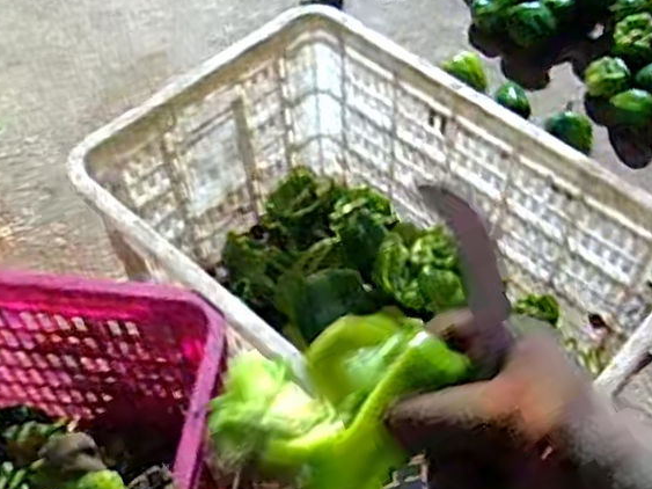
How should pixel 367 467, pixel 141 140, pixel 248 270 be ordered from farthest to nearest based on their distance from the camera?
pixel 248 270 → pixel 141 140 → pixel 367 467

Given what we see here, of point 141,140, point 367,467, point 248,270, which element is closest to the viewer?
point 367,467

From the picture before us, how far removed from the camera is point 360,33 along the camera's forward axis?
0.88 metres

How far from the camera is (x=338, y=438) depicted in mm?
307

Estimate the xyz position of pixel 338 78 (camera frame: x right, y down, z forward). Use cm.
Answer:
(1.8, -20.5, 95.6)

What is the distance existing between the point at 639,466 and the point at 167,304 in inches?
18.49

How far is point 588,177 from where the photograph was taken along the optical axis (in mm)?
751

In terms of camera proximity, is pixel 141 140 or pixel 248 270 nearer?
pixel 141 140

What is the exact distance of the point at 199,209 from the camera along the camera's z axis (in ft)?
3.14

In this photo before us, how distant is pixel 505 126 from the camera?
794mm

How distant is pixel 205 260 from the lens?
102.2 cm

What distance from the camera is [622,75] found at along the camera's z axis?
1196 mm

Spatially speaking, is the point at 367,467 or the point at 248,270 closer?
the point at 367,467

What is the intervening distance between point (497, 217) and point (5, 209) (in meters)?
0.71

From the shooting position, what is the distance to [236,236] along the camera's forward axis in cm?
104.1

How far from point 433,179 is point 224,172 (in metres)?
0.26

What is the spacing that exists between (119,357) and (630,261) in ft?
1.72

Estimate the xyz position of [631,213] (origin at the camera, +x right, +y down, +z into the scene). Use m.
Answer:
(0.298, -0.030, 0.730)

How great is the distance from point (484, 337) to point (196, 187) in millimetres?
656

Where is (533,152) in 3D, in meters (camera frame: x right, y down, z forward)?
(0.216, -0.095, 0.787)

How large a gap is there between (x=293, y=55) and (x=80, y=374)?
0.43m

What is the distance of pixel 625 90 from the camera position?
1179mm
